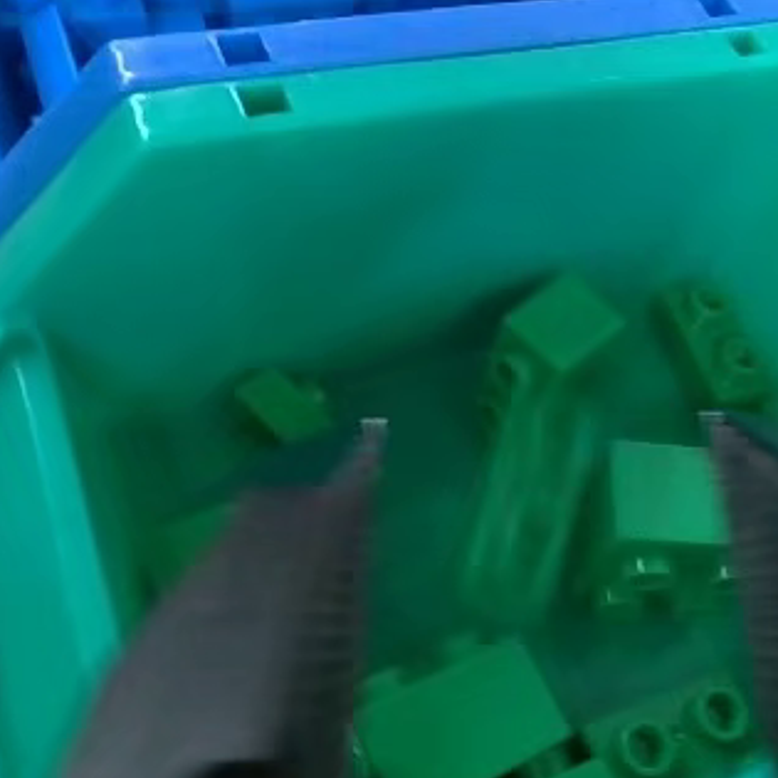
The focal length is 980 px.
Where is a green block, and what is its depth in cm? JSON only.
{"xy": [458, 727], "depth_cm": 15.3}
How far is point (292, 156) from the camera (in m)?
0.14
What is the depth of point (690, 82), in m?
0.16
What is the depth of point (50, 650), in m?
0.12
